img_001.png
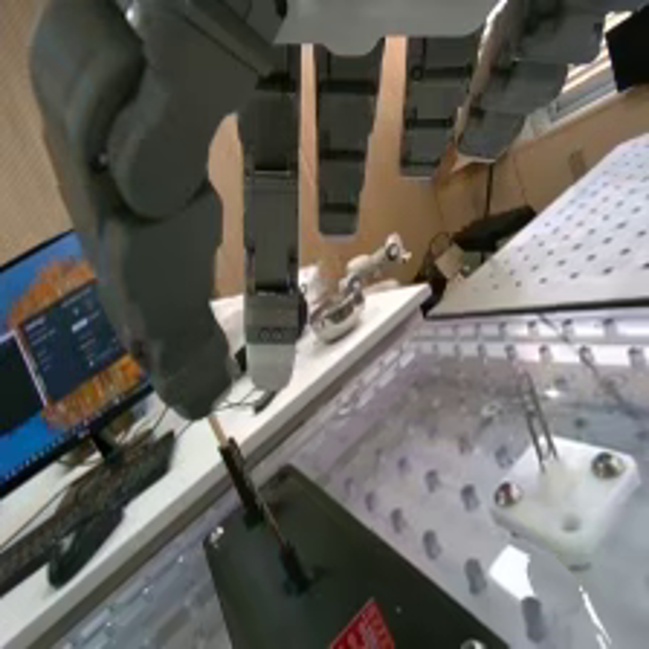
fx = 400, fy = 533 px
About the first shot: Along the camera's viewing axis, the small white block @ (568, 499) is 137 millimetres out.
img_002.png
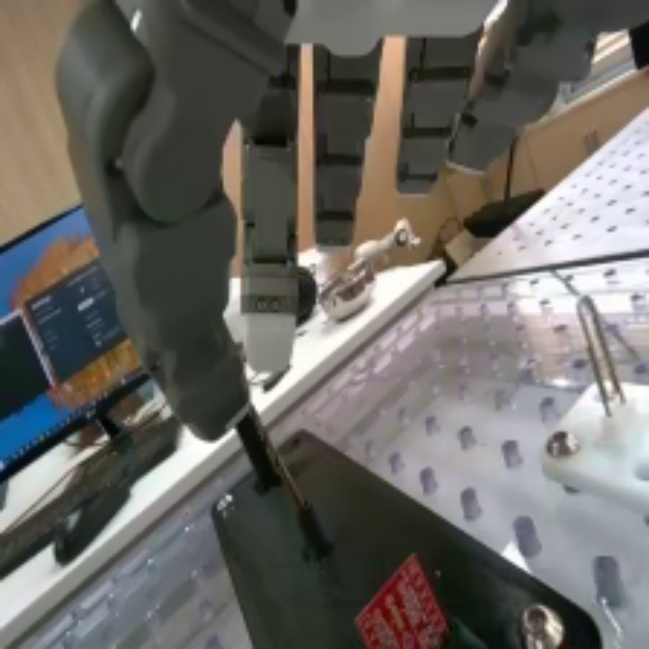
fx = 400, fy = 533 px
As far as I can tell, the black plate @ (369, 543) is 143 millimetres from the camera.
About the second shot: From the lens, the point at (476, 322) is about 271 millimetres away.
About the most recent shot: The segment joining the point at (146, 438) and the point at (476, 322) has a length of 693 millimetres.
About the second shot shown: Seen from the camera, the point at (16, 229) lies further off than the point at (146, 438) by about 1458 millimetres.
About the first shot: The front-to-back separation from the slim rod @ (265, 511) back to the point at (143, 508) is 425 millimetres.
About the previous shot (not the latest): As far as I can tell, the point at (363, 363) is 715 millimetres from the camera.
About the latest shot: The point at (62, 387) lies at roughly 824 millimetres from the camera.
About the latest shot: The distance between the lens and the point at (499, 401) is 185 millimetres.
